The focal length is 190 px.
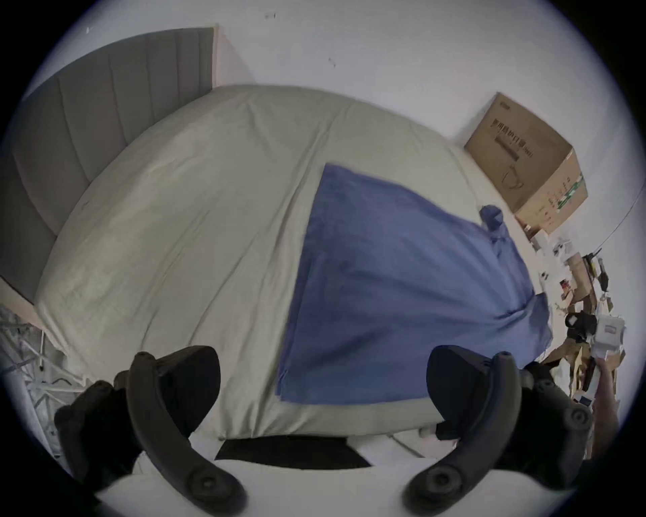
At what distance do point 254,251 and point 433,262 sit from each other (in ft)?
0.853

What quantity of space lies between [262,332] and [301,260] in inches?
3.62

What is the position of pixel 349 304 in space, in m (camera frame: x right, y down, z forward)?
(0.028, 0.049, 0.203)

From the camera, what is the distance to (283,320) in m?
0.182

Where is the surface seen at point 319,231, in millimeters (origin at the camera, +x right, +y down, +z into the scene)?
(-5, -37, 247)

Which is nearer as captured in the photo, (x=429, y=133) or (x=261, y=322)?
(x=261, y=322)

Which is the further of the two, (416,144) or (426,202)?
(416,144)

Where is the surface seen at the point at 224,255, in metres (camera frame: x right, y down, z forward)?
(-0.114, -0.005, 0.202)

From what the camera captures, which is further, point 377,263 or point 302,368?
point 377,263

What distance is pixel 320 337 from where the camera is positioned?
179mm

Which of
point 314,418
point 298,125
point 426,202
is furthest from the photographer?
point 298,125

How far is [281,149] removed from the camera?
33.0 centimetres

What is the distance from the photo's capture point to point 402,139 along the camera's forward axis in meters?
0.525

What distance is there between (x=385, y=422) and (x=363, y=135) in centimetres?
59.4

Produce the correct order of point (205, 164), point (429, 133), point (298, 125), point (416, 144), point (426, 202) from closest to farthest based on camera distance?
point (205, 164), point (426, 202), point (298, 125), point (416, 144), point (429, 133)

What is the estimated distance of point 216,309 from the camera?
0.171m

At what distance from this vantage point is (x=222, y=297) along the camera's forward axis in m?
0.178

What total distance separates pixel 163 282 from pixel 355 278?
0.226 metres

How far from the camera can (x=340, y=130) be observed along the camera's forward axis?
0.434 meters

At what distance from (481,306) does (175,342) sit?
1.402 feet

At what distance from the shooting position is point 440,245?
0.965 feet

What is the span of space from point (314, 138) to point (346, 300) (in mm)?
366

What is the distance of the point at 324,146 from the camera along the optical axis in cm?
36.5
